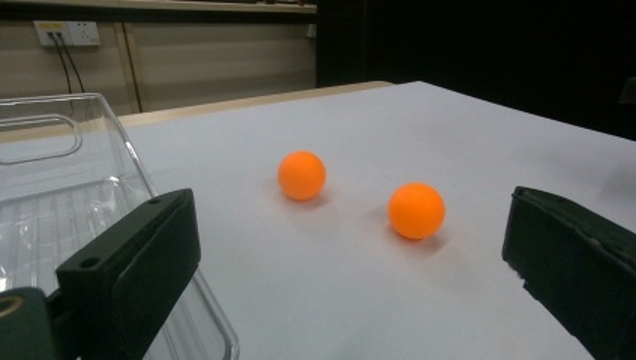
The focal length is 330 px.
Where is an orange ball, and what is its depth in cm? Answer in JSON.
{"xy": [416, 207], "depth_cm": 21.9}
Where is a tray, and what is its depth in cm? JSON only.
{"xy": [75, 183], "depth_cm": 26.6}
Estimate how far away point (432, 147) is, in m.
0.39
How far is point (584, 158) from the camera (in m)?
0.39
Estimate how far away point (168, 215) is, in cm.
7.4
